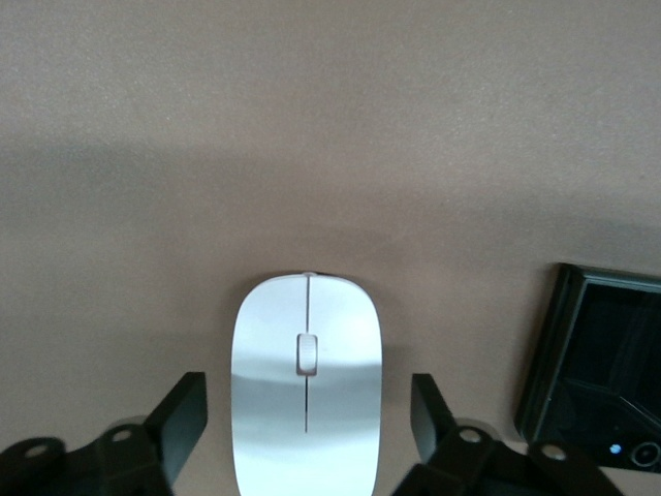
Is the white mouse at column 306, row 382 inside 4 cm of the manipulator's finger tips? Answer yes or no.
Yes.
